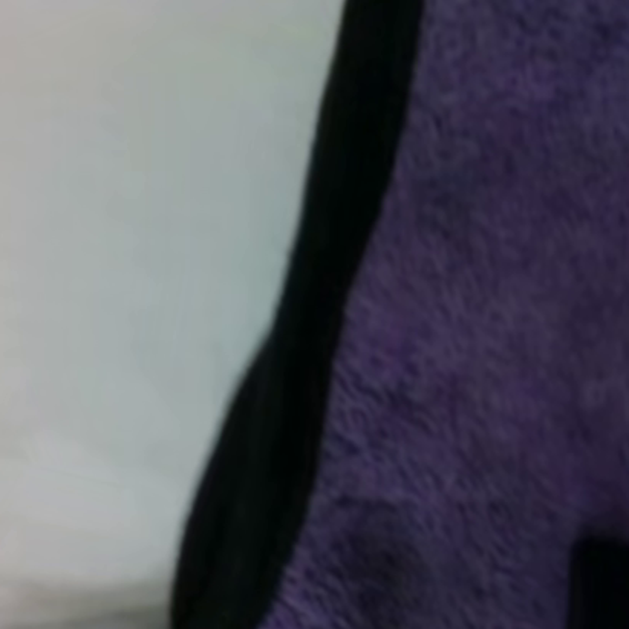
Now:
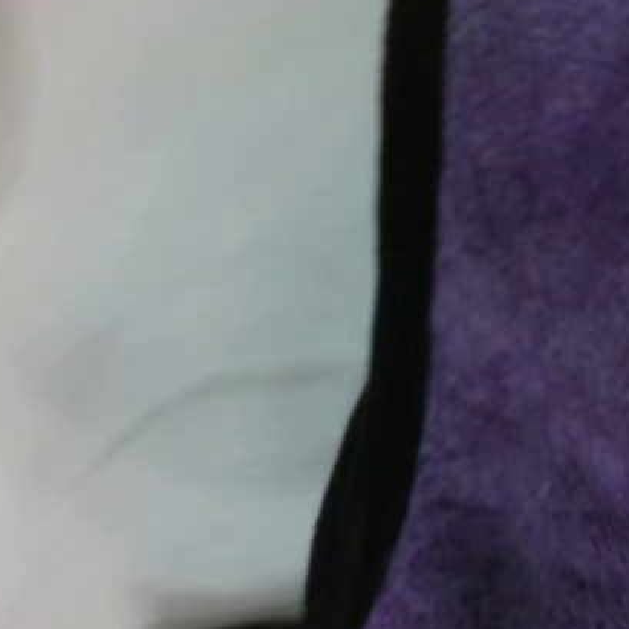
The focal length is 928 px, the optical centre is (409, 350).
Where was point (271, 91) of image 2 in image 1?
out of view
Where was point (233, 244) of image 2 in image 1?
out of view
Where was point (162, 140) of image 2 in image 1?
out of view
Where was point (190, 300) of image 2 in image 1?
out of view
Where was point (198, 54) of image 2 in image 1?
out of view
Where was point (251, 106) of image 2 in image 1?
out of view
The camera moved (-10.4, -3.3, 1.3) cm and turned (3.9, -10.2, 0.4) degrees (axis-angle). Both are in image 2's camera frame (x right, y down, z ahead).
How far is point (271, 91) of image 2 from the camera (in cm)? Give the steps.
Match in image 1: out of view, so can't triangulate
Depth ≈ 13.8 cm
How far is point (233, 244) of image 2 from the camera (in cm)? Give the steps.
Match in image 1: out of view, so can't triangulate
Depth ≈ 14.6 cm
